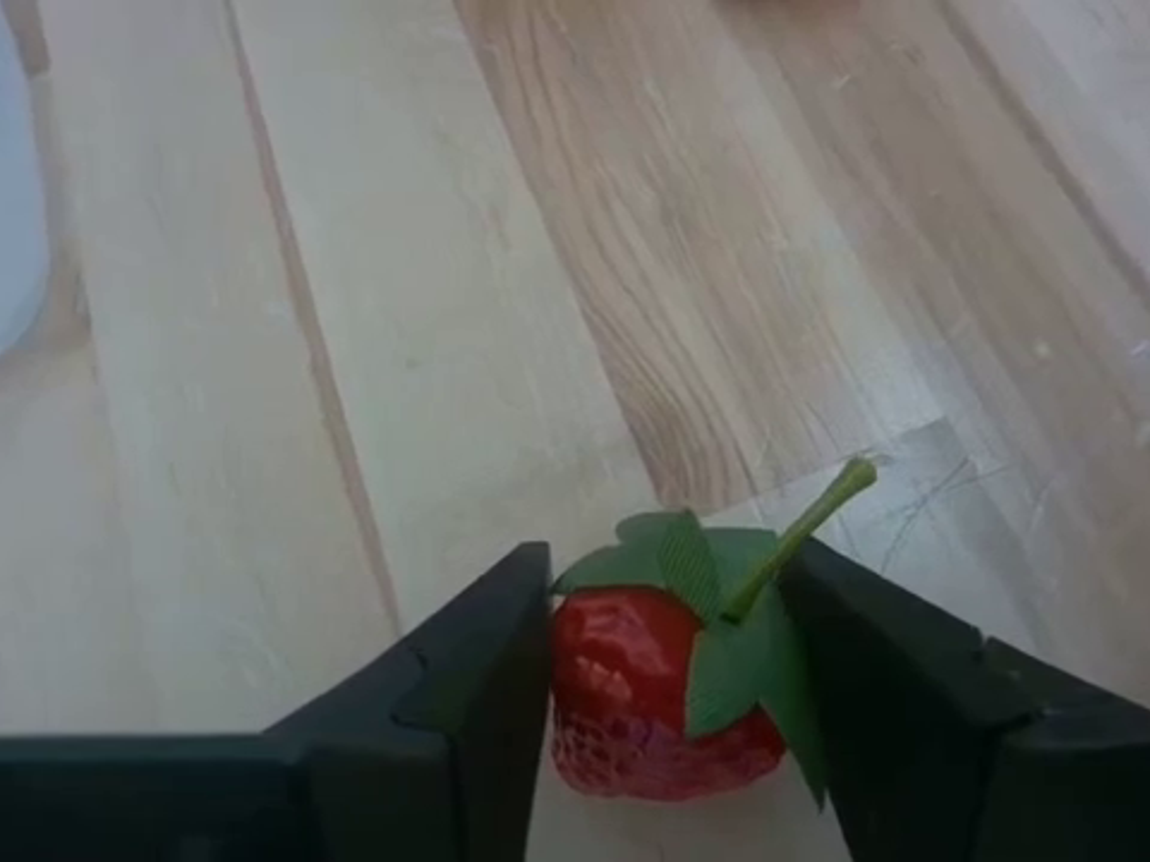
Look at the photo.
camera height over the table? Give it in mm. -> 116 mm
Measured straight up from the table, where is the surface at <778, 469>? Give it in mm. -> 0 mm
